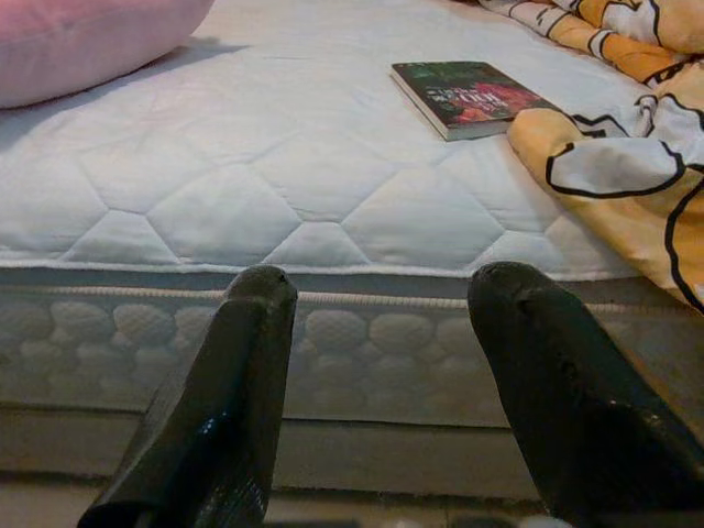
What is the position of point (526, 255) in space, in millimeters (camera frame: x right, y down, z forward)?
(164, -3, 421)

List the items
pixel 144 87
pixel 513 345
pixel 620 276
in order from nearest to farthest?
pixel 513 345
pixel 620 276
pixel 144 87

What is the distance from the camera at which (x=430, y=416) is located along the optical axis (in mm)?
560

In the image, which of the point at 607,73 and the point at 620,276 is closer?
the point at 620,276

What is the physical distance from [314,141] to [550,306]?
453 millimetres

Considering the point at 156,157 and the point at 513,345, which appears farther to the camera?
the point at 156,157

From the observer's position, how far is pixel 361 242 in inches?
16.88

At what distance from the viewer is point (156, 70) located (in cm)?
63.8

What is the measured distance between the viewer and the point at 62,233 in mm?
433

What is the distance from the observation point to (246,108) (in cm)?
55.8

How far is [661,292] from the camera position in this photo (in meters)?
0.41

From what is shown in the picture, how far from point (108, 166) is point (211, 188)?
12.0 centimetres

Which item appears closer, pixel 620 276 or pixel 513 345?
pixel 513 345

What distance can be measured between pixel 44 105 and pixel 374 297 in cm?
47.2

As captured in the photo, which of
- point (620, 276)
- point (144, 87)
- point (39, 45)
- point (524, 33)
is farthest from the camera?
point (524, 33)

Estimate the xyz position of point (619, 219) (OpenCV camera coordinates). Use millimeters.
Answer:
(237, -35, 396)

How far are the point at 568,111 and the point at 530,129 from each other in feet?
0.35

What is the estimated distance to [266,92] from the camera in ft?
1.95

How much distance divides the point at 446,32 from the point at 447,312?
56.8cm

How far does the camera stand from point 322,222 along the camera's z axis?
432 mm

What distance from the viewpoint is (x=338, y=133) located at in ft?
1.67

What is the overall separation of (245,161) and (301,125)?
0.09 m

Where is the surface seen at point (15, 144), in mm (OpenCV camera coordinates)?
(-374, -126, 495)
